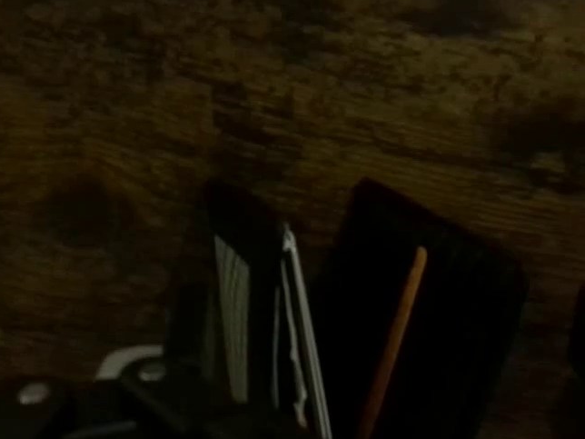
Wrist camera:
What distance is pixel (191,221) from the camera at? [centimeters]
I'd say 23.7 centimeters.
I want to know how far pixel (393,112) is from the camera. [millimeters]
Somewhere near 230 millimeters.
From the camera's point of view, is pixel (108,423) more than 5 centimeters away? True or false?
true
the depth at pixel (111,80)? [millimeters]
About 226 millimeters.
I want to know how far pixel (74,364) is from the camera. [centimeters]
Pixel (74,364) sits about 24.7 centimeters away.
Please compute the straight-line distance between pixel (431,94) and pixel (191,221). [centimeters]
9.3 centimeters or so.
